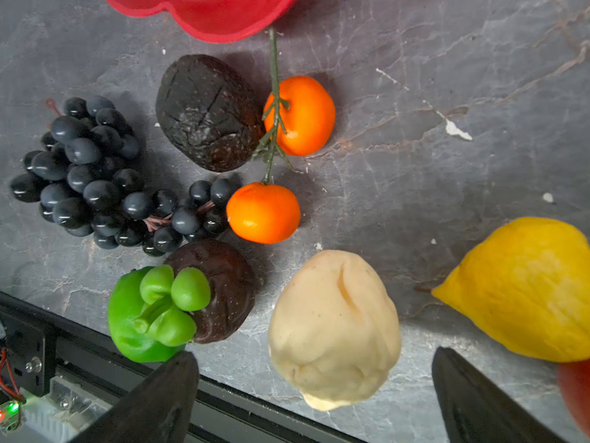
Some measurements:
To slide the black avocado toward the cream fruit near (334, 329), which way do I push it, left or right, from the camera's view?
right

To help someone find the cream fruit near (334, 329), should I tell them to look left of the black avocado in the image?
no

In a Cartesian frame with y pointing up over the image, would subtracting the y of the black avocado from the y of the dark green-capped fruit near (221, 292) give a negative or positive number?
negative

